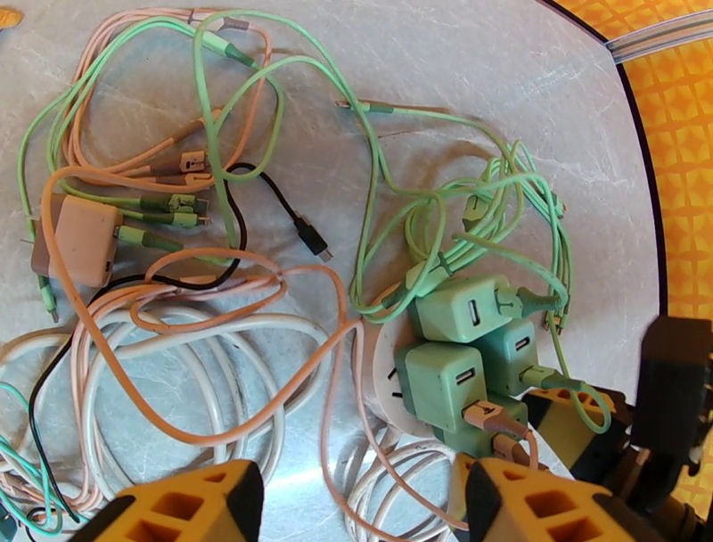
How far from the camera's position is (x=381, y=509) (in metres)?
0.23

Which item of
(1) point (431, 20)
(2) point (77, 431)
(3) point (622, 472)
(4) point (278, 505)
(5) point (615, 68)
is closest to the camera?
(3) point (622, 472)

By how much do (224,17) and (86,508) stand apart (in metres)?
0.33

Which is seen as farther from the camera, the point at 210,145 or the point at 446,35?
the point at 446,35

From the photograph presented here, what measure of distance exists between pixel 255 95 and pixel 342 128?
6.0 centimetres

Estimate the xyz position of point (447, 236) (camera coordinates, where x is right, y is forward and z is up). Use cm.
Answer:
(6.2, 25.5, 3.4)

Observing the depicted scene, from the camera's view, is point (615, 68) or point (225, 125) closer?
point (225, 125)

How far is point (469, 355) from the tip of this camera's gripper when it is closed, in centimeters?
9.6

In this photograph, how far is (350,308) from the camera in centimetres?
22.5

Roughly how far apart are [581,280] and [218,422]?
1.134 ft

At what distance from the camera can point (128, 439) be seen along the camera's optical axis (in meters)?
0.17

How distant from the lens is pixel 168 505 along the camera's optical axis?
6.4cm

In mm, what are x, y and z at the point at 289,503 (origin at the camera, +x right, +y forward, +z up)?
(-45, 209, -141)

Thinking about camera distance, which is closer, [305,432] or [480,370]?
[480,370]

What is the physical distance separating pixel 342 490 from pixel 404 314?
0.13 metres

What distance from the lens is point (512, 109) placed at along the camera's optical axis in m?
0.29

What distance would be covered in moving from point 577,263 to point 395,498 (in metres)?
0.28

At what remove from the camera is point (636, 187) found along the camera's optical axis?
0.41m

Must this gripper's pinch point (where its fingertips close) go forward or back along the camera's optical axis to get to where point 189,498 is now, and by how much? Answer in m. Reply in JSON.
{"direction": "back", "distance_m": 0.022}

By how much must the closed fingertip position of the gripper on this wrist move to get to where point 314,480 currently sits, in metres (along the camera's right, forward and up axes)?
(-0.031, 0.126, -0.076)

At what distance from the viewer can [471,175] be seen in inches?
10.49

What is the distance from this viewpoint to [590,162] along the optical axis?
34.6cm

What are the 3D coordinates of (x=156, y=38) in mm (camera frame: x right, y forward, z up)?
(-129, 169, 157)

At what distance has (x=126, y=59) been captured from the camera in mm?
162

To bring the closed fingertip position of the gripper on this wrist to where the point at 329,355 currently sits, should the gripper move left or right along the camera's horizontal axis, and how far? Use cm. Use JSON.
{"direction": "left", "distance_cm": 2.0}

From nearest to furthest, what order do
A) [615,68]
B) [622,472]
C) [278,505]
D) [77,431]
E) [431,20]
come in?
1. [622,472]
2. [77,431]
3. [278,505]
4. [431,20]
5. [615,68]

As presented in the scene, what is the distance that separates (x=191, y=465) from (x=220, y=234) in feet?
0.45
